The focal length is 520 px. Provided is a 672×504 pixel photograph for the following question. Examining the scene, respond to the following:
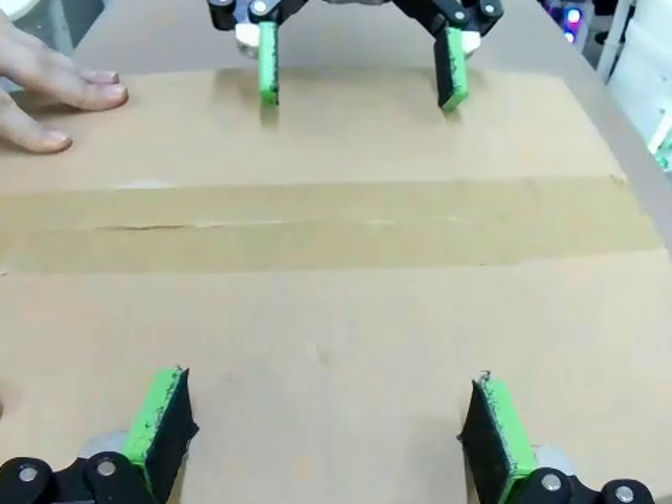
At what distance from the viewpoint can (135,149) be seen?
232 millimetres

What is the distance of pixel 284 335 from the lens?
0.561 ft

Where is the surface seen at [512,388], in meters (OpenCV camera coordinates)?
(0.058, 0.044, 0.160)

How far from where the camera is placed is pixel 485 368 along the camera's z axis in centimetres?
16.4

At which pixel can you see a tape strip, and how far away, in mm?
(291, 225), 204 mm

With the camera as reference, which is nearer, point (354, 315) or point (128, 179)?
point (354, 315)

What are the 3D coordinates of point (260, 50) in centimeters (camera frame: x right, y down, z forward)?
(-3.4, -9.5, 22.8)

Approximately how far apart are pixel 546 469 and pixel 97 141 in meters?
0.24

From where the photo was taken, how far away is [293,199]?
21.3 centimetres

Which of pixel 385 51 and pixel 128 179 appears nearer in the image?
pixel 128 179

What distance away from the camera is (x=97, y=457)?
0.315 ft

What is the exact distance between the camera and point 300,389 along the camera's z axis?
15.8 centimetres

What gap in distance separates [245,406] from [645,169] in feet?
1.37

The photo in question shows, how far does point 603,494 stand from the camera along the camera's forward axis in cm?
8.9

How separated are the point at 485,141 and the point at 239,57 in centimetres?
33.3

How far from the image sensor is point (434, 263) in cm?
19.3

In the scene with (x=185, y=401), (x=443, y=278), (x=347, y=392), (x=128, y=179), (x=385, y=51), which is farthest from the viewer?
(x=385, y=51)

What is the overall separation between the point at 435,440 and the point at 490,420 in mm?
36
